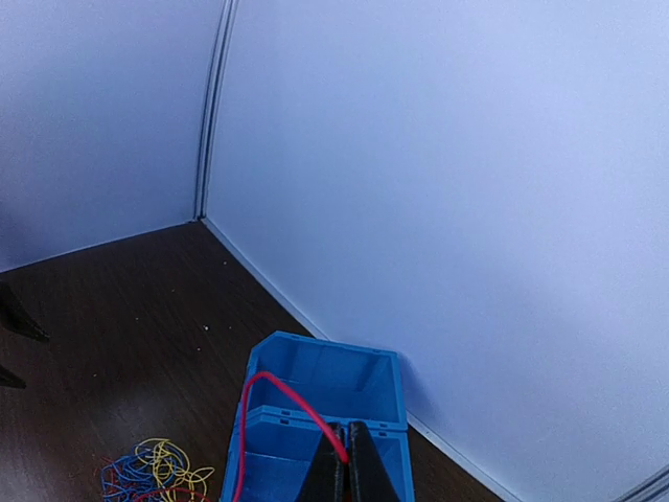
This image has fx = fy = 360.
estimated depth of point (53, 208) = 64.1 cm
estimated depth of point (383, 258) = 58.9 cm
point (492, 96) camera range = 39.6 cm
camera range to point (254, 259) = 86.1 cm
